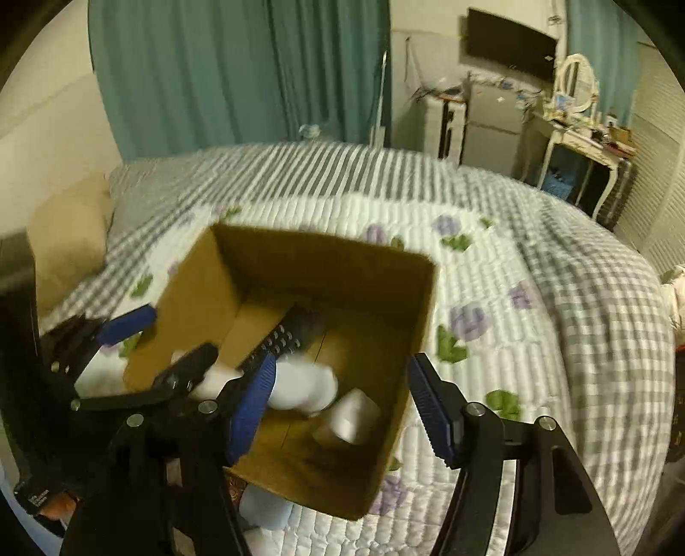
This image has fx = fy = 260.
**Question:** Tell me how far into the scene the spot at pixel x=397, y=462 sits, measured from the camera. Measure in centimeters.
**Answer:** about 19.8 cm

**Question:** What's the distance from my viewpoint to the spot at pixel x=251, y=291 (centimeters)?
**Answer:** about 31.7 cm

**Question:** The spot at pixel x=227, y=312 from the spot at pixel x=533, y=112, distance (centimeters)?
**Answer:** about 227.8 cm

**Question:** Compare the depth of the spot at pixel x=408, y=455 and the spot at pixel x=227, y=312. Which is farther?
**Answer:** the spot at pixel x=227, y=312

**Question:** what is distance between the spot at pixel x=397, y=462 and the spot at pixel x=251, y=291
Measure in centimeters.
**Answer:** about 25.4 cm

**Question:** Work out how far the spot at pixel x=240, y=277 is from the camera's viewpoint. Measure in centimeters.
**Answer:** about 30.1 cm

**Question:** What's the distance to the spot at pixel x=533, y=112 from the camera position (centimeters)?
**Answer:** about 125.3 cm

